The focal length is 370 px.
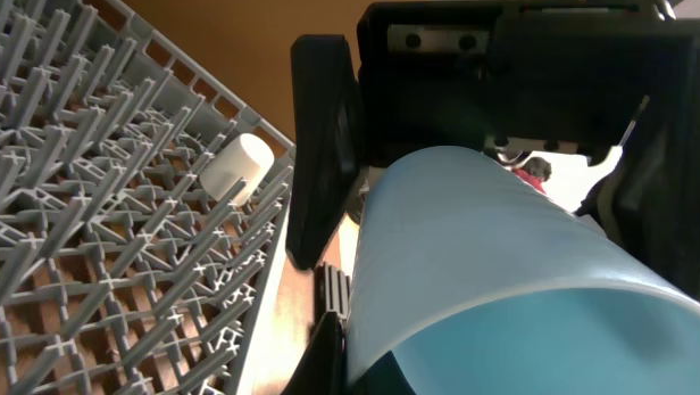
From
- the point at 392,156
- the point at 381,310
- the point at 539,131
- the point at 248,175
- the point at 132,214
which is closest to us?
the point at 381,310

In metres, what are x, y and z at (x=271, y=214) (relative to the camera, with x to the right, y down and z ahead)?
(-0.105, 0.023, 0.491)

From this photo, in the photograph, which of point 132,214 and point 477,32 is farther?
point 132,214

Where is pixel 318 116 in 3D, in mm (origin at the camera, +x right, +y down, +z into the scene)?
(-10, -26, 117)

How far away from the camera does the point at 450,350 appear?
118 millimetres

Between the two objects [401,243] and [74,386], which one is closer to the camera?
[401,243]

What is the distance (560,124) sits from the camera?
0.14 meters

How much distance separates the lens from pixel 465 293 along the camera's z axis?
0.06 meters

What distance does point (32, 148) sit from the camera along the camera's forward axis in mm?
364

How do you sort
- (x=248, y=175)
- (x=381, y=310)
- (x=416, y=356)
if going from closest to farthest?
(x=381, y=310)
(x=416, y=356)
(x=248, y=175)

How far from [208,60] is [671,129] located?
803 mm

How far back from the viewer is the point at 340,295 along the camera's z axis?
57.7 centimetres

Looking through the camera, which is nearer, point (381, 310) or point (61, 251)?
point (381, 310)

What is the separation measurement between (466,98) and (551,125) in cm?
3.3

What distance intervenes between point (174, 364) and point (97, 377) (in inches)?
2.41

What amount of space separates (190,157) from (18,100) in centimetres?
20.1

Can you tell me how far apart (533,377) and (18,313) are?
36.6 cm

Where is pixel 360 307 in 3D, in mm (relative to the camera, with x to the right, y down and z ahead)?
(2, 24, 80)

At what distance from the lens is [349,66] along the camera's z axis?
0.425ft

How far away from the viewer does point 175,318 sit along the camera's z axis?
0.28m

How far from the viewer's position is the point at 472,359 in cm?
11.6

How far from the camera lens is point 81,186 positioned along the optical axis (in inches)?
14.60

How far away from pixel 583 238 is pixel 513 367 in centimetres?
5.7
